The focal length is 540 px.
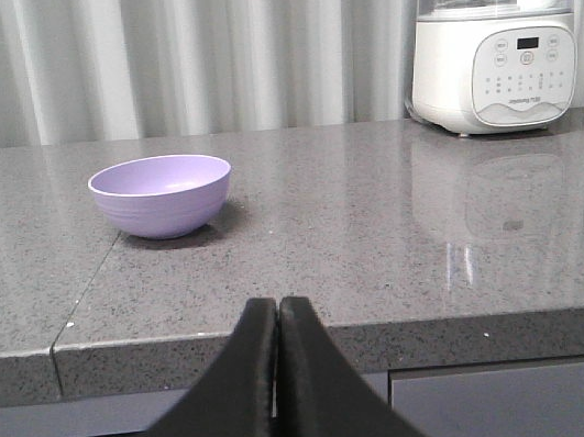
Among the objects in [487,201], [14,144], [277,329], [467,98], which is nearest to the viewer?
[277,329]

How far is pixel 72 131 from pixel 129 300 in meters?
0.660

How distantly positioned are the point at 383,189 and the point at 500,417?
279 millimetres

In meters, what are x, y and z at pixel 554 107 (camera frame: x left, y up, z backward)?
(-0.374, 0.160, -0.787)

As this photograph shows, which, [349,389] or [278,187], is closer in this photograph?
[349,389]

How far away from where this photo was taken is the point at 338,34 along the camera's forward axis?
93.5cm

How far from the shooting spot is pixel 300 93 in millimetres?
998

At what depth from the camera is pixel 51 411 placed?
1.290 ft

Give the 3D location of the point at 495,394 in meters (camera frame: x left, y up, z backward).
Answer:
(-0.151, -0.131, -0.416)

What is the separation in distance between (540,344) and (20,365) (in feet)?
1.160

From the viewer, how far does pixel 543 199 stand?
22.39 inches

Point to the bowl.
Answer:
(162, 192)

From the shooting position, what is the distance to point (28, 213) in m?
0.620

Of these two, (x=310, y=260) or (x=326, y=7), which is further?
(x=326, y=7)

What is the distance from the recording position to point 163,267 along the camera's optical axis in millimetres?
466

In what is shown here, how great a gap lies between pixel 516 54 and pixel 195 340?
0.612 meters

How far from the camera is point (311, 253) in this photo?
479 mm

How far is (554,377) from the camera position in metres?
0.414
